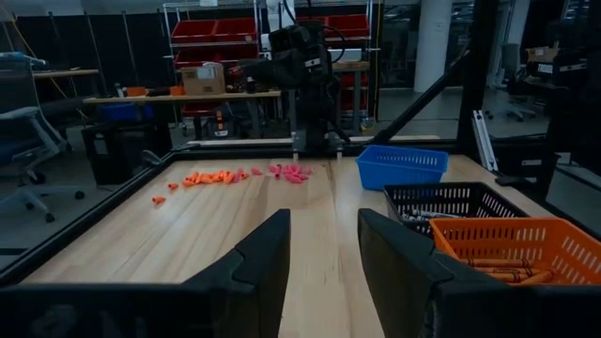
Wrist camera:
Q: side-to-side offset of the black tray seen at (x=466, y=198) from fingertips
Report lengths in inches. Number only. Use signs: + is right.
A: 9.3
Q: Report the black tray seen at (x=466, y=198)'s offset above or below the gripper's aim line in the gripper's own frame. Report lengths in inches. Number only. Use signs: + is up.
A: -5.4
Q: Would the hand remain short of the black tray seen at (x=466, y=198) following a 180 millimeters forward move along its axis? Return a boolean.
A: true
